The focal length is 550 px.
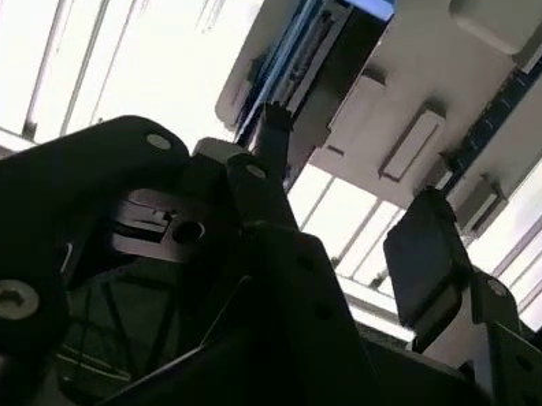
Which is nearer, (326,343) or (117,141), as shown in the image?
(326,343)

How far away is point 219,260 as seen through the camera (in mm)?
107

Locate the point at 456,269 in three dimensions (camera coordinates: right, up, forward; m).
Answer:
(0.042, -0.015, 0.120)

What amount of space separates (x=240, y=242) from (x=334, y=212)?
0.311 metres

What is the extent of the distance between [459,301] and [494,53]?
258mm

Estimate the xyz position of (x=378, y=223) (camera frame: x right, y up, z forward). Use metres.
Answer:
(0.081, -0.015, 0.405)

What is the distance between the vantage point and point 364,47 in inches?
7.29

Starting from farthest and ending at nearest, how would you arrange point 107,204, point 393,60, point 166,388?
1. point 393,60
2. point 107,204
3. point 166,388

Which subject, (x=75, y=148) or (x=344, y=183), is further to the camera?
(x=344, y=183)

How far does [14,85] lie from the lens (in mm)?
372

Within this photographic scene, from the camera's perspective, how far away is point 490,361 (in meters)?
0.088

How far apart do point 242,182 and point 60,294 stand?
0.048 meters

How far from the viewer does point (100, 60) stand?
1.176 feet

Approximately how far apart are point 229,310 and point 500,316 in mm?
55

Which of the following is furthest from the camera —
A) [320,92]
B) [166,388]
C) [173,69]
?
[173,69]

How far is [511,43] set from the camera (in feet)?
0.624

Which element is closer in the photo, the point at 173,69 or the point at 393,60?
the point at 393,60

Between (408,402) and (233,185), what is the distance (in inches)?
2.01

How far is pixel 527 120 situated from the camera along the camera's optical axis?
1.136 ft

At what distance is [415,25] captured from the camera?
320mm

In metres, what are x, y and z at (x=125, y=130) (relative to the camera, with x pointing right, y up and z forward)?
(-0.027, 0.014, 0.104)

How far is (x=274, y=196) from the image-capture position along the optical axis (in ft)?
0.357

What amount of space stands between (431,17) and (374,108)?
2.57 inches
